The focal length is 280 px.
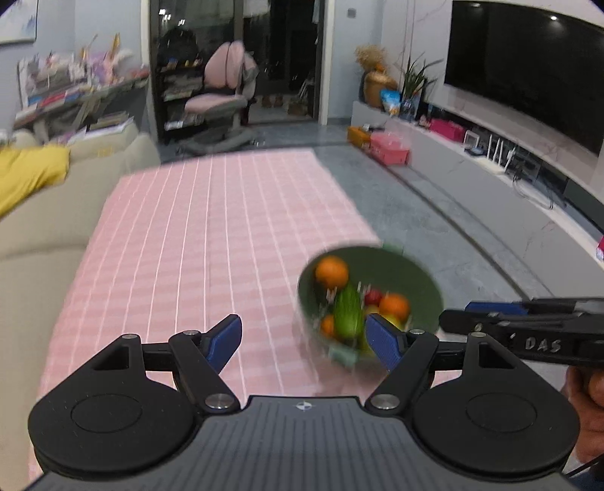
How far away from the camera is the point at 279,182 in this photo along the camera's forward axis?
2.459 ft

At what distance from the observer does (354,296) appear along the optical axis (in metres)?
0.366

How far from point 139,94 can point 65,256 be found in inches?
88.89

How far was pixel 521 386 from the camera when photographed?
0.053 metres

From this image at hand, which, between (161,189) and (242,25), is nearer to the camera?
(161,189)

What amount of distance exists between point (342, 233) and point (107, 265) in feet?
1.626

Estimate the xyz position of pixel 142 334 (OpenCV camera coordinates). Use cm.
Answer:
(-24.8, 12.2, 36.5)

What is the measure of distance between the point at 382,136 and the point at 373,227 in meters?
1.071

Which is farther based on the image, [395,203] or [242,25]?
[242,25]

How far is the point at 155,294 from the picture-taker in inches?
16.89

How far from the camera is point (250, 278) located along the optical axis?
0.469m

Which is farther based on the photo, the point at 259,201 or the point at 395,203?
the point at 395,203

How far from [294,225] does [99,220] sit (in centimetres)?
52.6

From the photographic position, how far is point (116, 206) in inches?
25.71

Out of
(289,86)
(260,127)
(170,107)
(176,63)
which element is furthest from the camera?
(289,86)

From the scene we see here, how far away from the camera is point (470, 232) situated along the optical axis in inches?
53.21

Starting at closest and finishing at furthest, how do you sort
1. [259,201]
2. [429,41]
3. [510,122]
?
[259,201], [510,122], [429,41]

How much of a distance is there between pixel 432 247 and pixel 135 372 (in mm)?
1341

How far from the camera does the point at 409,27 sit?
5.755 ft

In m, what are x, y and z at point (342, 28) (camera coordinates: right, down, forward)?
(0.369, -2.262, 2.174)

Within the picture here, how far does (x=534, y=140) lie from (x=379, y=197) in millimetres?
1046

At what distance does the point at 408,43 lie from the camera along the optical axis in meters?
1.851

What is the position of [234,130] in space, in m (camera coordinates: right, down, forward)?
(-0.589, -1.017, 2.132)
